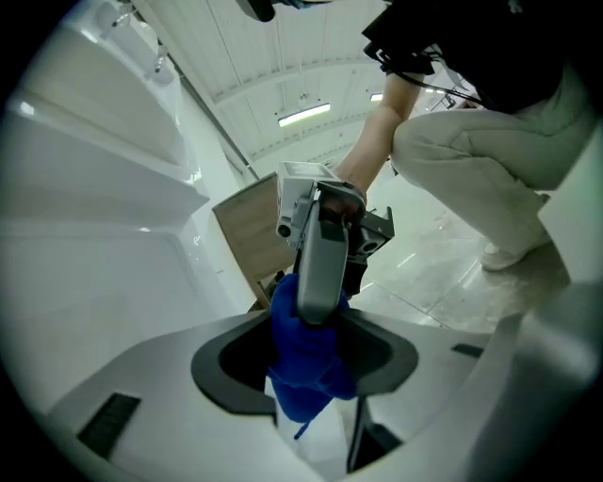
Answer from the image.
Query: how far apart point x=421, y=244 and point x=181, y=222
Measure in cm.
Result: 84.7 cm.
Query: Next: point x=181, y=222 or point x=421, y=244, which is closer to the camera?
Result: Point x=181, y=222.
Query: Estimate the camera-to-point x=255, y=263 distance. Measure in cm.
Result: 86.2 cm.
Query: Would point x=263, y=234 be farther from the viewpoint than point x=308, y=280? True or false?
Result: True.
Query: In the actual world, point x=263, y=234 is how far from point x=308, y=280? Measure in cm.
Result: 80.9 cm.
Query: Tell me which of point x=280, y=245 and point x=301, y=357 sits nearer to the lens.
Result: Point x=301, y=357.
